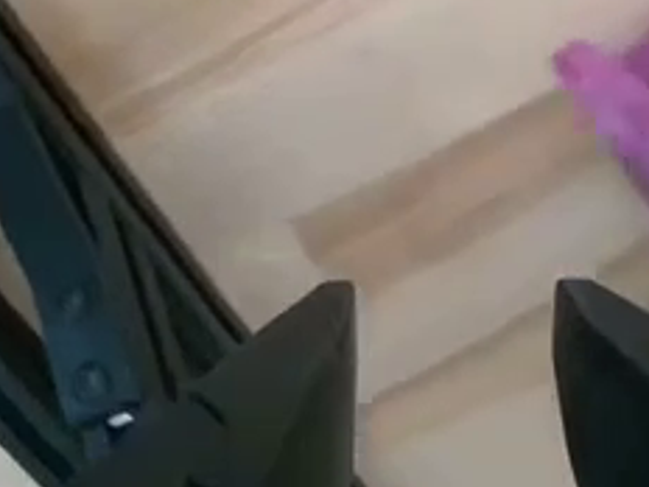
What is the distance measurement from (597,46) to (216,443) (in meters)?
0.195

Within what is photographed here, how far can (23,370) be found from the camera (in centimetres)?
26.6

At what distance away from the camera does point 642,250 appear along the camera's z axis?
0.878ft

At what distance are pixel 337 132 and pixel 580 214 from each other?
2.98 inches

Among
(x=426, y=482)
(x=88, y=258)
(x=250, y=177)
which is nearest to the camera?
(x=88, y=258)

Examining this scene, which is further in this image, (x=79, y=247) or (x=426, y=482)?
(x=426, y=482)

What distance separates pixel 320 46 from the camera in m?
0.235

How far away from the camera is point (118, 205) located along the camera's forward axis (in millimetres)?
236

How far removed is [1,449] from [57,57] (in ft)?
0.439

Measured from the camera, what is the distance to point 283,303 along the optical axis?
0.277 metres

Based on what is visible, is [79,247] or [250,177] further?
[250,177]

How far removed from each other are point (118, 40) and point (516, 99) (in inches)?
4.20

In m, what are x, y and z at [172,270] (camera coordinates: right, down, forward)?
(-0.041, 0.007, 0.252)

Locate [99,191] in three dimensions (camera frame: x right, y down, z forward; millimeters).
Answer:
(-56, -13, 231)

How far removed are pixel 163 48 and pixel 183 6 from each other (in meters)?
0.013

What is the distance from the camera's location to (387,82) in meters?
0.240

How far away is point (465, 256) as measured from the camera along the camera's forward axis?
0.881ft

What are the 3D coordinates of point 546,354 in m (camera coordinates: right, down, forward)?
(0.071, 0.035, 0.287)

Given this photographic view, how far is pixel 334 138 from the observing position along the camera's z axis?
0.816 feet

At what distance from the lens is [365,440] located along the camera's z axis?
1.001 feet

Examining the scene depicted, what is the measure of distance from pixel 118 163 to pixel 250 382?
183 mm

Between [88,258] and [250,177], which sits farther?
[250,177]

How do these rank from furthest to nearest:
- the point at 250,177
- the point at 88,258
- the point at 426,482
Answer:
the point at 426,482 > the point at 250,177 > the point at 88,258
